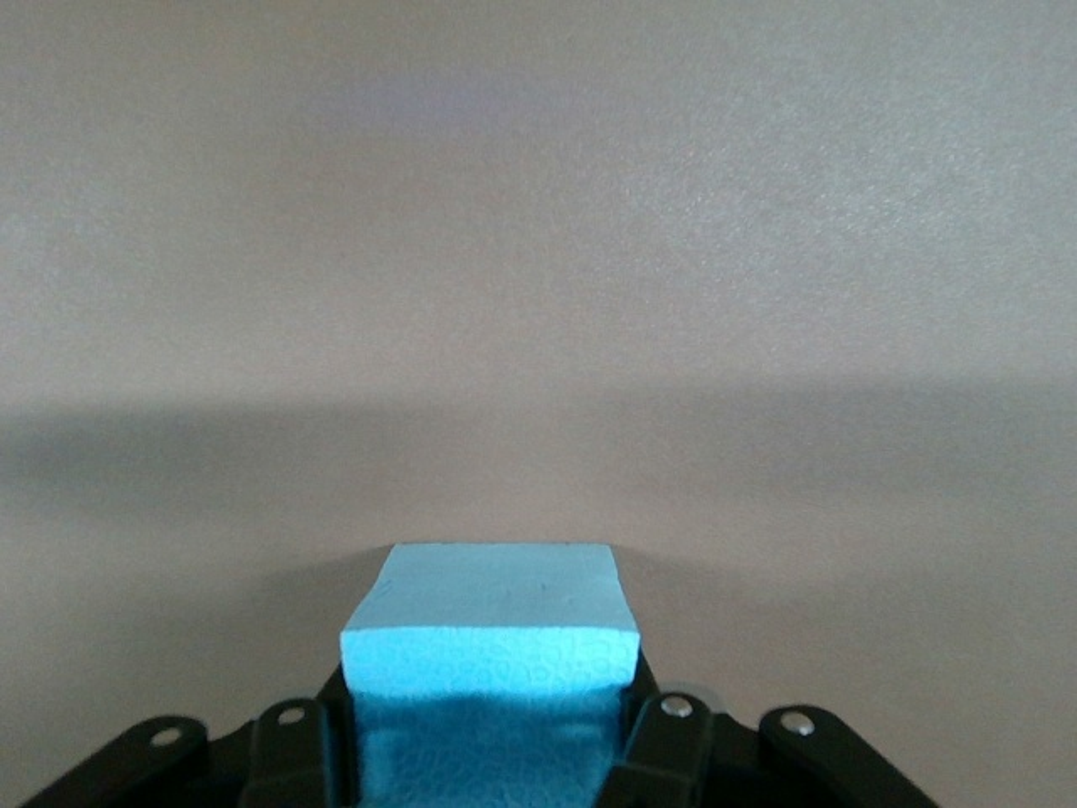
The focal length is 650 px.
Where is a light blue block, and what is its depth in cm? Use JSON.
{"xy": [488, 655], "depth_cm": 12.3}
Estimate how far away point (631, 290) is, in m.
0.173
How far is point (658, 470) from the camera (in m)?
0.179
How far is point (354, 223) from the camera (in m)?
0.170
